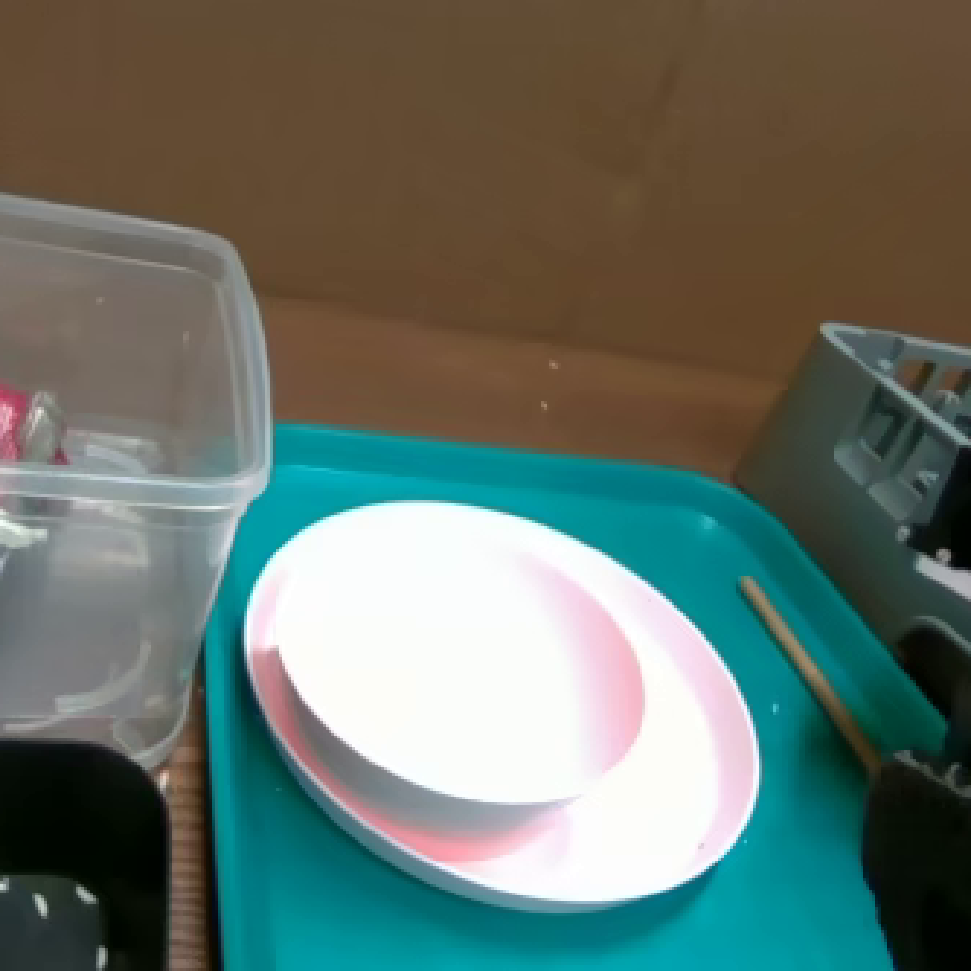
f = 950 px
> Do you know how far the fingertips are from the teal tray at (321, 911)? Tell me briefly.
About 191 millimetres from the teal tray at (321, 911).
